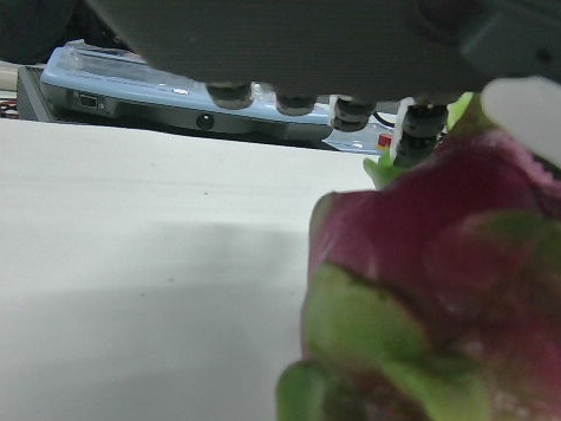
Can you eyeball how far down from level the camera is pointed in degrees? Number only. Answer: 21
